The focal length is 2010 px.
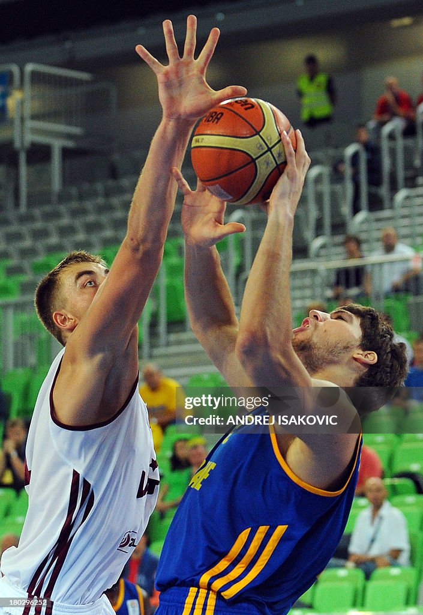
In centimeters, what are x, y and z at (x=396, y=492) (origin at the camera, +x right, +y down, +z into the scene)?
(139, 139, 1507)

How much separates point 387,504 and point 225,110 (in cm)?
719

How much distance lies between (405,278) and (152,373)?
8.22 ft

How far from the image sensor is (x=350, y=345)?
23.4 ft

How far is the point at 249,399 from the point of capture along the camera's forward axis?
24.7 ft

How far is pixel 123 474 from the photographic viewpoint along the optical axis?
6840 millimetres

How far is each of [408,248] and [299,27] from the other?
1673 cm

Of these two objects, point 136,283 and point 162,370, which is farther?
point 162,370

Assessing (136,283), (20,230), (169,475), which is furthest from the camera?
(20,230)

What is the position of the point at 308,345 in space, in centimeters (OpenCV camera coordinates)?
(34, 14, 715)

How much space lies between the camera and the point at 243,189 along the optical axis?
22.6 feet

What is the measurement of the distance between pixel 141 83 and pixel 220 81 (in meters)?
2.26

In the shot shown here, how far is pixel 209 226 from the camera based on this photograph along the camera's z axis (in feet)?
23.0

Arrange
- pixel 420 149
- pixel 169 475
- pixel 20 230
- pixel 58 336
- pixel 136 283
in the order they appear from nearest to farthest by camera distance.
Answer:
pixel 136 283 → pixel 58 336 → pixel 169 475 → pixel 420 149 → pixel 20 230

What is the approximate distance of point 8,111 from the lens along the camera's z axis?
35844mm

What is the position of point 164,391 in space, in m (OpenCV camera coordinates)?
(-0.43, 0.77, 18.34)

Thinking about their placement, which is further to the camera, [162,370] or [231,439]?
[162,370]

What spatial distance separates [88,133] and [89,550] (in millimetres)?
31340

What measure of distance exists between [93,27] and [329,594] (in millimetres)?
27640

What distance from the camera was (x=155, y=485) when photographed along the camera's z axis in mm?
7281

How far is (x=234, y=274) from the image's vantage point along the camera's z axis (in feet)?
70.9

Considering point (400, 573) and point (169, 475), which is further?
point (169, 475)

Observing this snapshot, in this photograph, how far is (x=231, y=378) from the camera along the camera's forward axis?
7645 mm
